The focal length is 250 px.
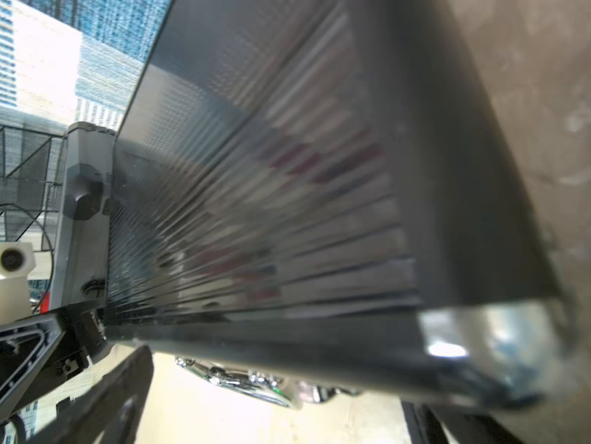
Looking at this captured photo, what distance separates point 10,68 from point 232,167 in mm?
618

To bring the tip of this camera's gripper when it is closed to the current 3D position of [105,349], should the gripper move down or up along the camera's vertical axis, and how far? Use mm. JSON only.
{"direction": "down", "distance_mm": 79}

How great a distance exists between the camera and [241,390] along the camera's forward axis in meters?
0.176

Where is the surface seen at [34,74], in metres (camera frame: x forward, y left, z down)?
(0.423, 0.487, -0.255)

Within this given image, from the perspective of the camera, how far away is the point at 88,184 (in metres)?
0.279

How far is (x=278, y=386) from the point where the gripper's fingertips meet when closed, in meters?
0.070

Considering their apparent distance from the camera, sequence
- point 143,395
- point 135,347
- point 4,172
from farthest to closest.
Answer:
point 4,172, point 135,347, point 143,395

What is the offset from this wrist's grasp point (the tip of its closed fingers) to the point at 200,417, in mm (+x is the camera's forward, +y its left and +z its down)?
(118, 76, 109)

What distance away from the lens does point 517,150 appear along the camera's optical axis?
88 millimetres

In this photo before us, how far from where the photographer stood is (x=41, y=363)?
0.177 metres

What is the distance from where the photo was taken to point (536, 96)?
0.086m

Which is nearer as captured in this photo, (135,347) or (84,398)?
(84,398)

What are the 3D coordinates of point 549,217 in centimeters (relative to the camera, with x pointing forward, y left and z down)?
(8.2, -7.6, -0.1)

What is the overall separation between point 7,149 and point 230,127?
0.738 metres

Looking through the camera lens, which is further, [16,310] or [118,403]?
[16,310]

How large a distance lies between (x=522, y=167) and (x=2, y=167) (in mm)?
891

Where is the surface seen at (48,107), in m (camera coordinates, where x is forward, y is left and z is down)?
(0.477, 0.516, -0.222)

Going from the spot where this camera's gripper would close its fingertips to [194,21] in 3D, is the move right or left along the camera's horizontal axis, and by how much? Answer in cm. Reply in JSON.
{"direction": "left", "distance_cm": 5.1}

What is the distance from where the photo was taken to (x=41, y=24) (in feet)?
1.216

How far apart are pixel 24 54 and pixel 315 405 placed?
2.159ft

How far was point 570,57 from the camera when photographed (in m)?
0.082

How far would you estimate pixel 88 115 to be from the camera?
51.3 centimetres

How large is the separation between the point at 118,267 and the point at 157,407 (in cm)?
18.7

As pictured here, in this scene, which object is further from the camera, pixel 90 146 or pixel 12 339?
pixel 90 146

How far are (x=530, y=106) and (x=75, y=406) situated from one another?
0.521ft

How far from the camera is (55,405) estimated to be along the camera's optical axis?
614 millimetres

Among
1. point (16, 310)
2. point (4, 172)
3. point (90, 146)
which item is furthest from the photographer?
point (4, 172)
